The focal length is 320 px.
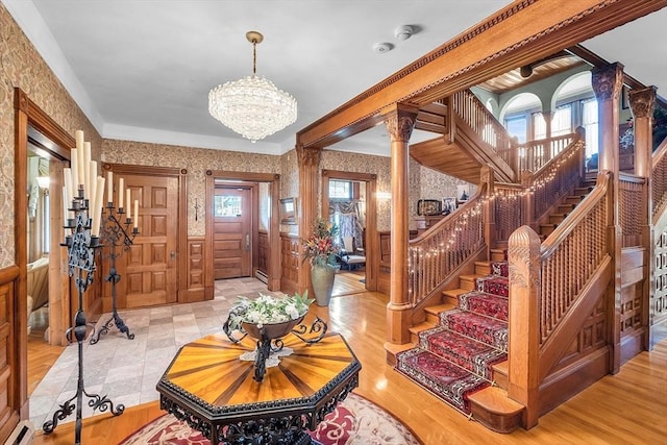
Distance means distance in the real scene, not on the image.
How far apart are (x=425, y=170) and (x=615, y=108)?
4132 mm

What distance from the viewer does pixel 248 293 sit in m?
6.39

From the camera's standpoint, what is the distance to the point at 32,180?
232 inches

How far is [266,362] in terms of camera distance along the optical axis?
1.88 metres

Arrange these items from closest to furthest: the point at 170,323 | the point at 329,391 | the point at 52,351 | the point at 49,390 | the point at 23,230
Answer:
the point at 329,391 → the point at 23,230 → the point at 49,390 → the point at 52,351 → the point at 170,323

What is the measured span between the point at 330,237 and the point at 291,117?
2.66 m

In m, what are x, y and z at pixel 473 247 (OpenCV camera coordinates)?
(1.82, 0.32, 4.21)

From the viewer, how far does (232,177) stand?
6.01 metres

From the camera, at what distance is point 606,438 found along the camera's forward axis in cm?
219

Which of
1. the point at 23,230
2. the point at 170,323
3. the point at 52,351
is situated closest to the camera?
the point at 23,230

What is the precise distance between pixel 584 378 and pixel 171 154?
6197 mm

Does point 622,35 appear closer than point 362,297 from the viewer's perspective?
Yes

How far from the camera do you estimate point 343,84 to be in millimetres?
3646

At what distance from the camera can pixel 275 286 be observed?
255 inches

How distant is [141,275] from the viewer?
17.5 ft

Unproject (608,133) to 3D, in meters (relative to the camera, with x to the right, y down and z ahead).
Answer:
(2.79, -0.90, 3.30)

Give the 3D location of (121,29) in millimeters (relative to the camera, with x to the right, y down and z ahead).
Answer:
(-1679, -1526, 2566)

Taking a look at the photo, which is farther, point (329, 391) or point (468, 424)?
point (468, 424)

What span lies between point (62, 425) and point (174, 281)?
3358 millimetres

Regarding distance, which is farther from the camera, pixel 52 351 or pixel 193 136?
pixel 193 136

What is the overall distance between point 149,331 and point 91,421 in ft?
6.28

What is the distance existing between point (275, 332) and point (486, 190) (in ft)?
11.6

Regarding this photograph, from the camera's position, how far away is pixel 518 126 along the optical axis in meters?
8.71
